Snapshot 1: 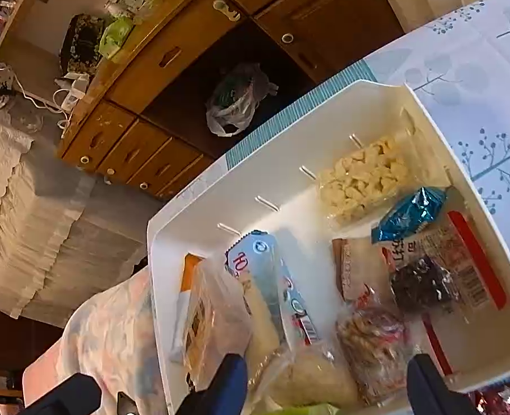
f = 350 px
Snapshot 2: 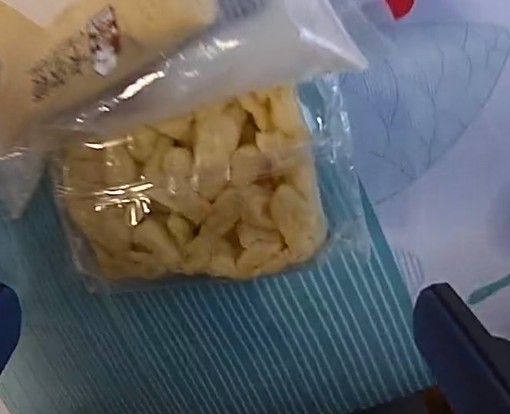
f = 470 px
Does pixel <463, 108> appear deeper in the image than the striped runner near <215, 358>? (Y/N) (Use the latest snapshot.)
N

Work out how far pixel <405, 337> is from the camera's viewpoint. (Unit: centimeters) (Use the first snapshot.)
Around 23.1 centimetres.

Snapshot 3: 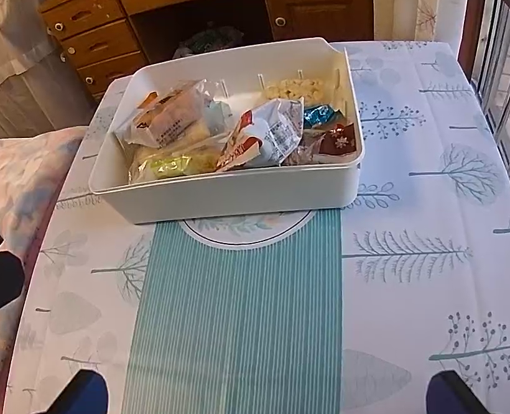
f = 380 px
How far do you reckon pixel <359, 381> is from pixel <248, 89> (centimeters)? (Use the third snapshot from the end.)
About 122.0 centimetres, straight-line.

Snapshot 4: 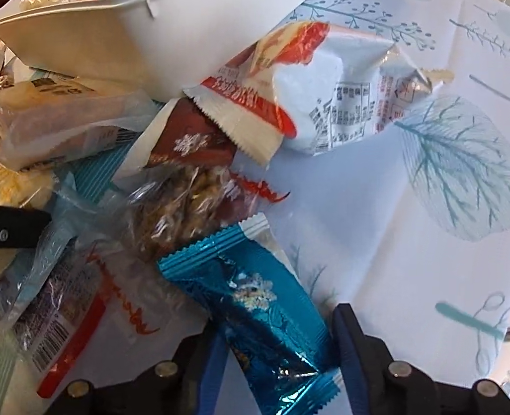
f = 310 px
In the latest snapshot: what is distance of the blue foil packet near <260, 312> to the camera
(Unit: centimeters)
8.9 centimetres from the camera.

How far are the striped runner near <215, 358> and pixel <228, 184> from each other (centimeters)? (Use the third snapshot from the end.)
Close to 8.8 centimetres.

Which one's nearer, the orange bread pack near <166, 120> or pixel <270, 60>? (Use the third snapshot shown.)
The orange bread pack near <166, 120> is closest.

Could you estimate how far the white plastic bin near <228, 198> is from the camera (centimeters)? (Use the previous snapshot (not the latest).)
It's 42.0 centimetres away.

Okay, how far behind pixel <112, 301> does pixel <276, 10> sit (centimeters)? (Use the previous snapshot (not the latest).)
71.5 centimetres.

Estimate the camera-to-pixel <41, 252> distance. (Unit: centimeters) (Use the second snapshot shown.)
About 20.8 centimetres.

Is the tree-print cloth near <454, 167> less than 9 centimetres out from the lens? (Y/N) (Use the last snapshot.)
N

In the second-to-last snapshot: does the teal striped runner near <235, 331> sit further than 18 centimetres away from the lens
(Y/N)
Y

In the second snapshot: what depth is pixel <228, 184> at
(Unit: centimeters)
15.0 centimetres or so.

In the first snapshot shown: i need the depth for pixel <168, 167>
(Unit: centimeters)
Approximately 137.2 centimetres.

